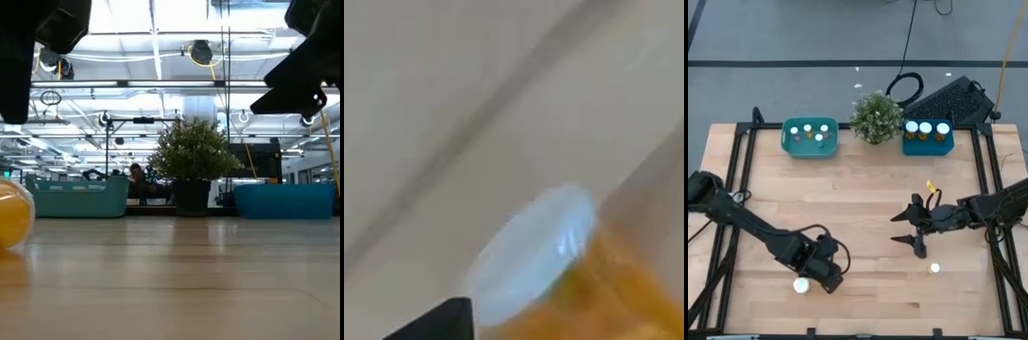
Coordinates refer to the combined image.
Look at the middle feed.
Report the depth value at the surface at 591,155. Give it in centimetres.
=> 17
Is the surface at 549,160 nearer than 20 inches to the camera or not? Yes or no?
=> Yes
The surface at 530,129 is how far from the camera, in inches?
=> 7
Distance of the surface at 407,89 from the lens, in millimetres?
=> 165
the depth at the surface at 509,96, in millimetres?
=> 168
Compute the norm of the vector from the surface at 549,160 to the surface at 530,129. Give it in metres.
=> 0.01
